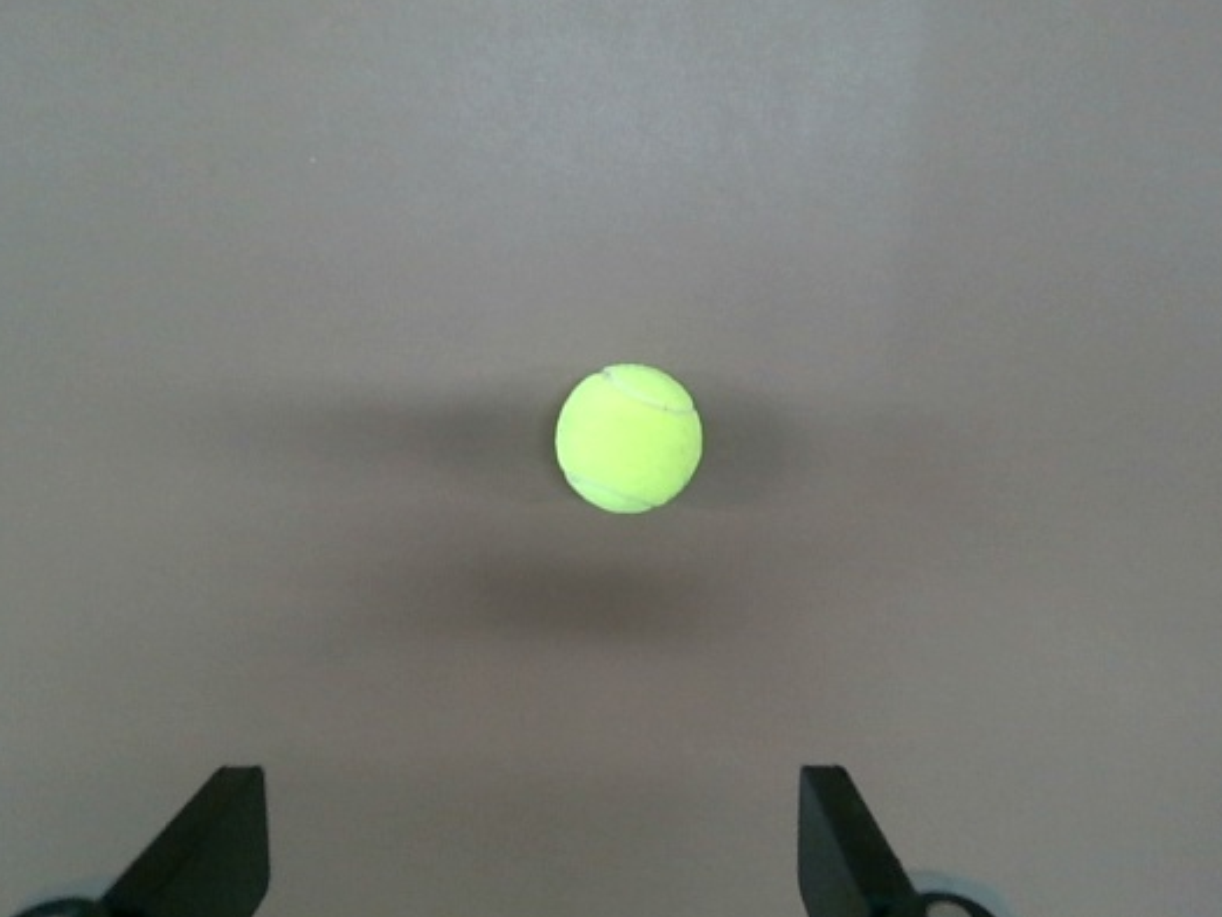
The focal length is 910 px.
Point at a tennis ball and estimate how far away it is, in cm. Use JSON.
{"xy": [628, 439], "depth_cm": 39.1}
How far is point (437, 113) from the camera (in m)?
0.407
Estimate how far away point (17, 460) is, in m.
0.440
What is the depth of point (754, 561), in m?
0.453
